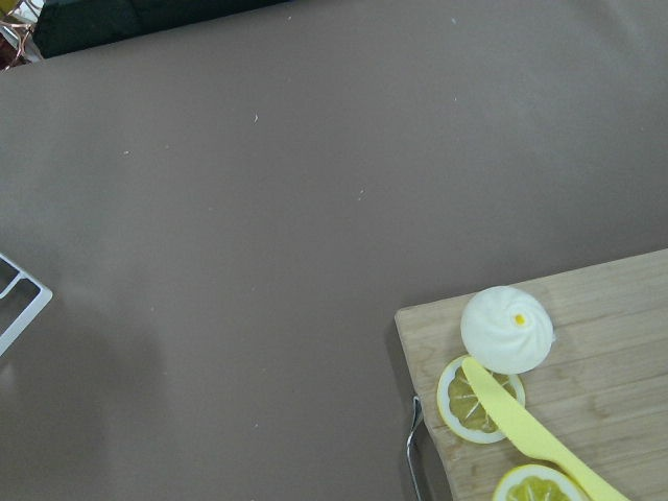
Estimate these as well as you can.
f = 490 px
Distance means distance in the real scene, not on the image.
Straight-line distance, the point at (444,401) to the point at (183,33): 41.8 cm.
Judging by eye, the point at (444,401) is 32.2 cm from the camera.
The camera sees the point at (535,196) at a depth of 39.8 cm.
